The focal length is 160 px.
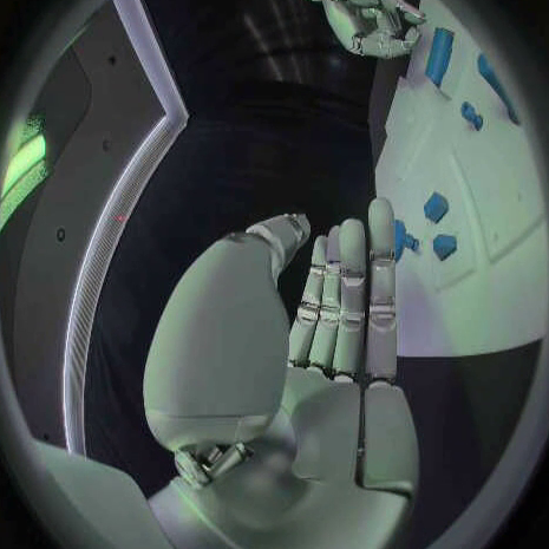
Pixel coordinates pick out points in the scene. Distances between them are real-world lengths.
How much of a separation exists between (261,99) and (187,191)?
1010 mm

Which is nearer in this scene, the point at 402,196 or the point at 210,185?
the point at 402,196

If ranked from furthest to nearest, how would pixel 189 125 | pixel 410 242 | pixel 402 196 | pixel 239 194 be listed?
pixel 189 125 > pixel 239 194 > pixel 402 196 > pixel 410 242

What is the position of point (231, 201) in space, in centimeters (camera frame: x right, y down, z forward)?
(-25.9, -35.7, 91.2)

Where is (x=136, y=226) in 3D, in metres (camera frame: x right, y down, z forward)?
(-1.177, -0.328, 1.031)

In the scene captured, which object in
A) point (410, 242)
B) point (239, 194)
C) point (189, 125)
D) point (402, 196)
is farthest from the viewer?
point (189, 125)

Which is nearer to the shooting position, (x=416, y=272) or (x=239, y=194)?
(x=416, y=272)

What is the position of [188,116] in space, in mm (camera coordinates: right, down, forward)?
(-1034, -1520, 1379)

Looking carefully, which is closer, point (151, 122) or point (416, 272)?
point (416, 272)

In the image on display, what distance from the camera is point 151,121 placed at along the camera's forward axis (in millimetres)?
1063

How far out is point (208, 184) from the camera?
986 mm

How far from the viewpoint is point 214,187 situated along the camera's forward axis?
96.9cm

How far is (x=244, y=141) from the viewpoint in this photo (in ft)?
3.44

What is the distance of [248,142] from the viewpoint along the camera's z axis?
103.6 cm

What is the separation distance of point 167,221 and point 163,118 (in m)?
1.18

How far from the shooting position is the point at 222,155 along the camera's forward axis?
1049 millimetres

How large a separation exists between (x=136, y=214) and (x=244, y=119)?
1182mm

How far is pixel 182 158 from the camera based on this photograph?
1.14 m

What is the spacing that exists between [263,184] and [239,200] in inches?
6.55

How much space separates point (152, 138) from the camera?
1.12 meters

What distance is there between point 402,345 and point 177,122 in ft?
7.38

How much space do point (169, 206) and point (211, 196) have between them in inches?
15.19

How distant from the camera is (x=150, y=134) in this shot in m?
1.09
